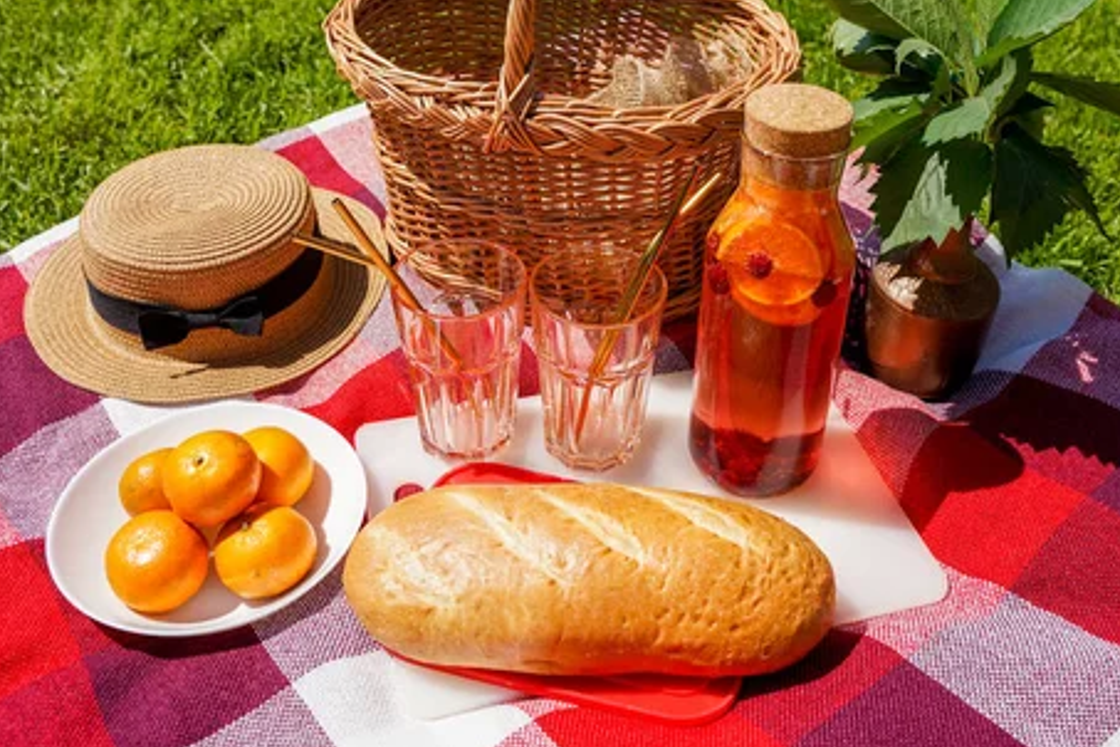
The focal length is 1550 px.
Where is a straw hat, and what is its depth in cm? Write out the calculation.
Location: (199, 280)
Endpoints: (25, 317), (384, 243)
Apparent size = √((384 - 25)² + (317 - 243)²) = 367 px
Actual size ≈ 27.1 cm
Depth = focal length · actual size / apparent size = 1550 · 27.1 / 367 = 114.5 cm
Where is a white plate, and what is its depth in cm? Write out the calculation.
Location: (213, 599)
Endpoints: (48, 565), (359, 471)
Apparent size = √((359 - 48)² + (565 - 471)²) = 325 px
Actual size ≈ 20.9 cm
Depth = focal length · actual size / apparent size = 1550 · 20.9 / 325 = 99.7 cm
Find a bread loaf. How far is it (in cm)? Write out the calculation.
Location: (587, 582)
Endpoints: (349, 572), (834, 592)
Apparent size = √((834 - 349)² + (592 - 572)²) = 485 px
Actual size ≈ 28.1 cm
Depth = focal length · actual size / apparent size = 1550 · 28.1 / 485 = 89.8 cm
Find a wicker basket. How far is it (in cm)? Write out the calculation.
Location: (532, 77)
Endpoints: (339, 68), (789, 77)
Apparent size = √((789 - 339)² + (77 - 68)²) = 450 px
Actual size ≈ 32.7 cm
Depth = focal length · actual size / apparent size = 1550 · 32.7 / 450 = 112.6 cm
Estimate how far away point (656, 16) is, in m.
1.33
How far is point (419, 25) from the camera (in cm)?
132.1
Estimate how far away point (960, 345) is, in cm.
108.1
